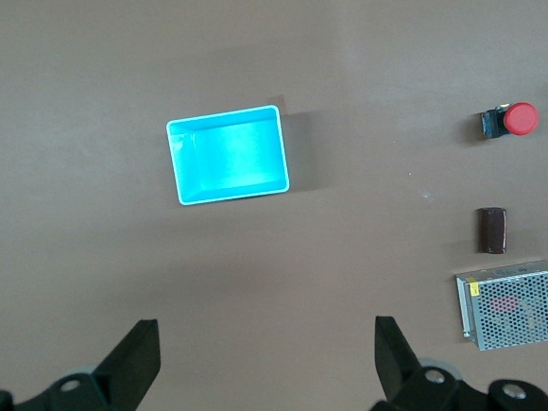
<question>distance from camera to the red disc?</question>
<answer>16.9 inches</answer>
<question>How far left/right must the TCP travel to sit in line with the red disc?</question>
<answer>11.0 inches right</answer>
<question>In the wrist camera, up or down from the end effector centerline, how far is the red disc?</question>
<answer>4.7 inches up</answer>
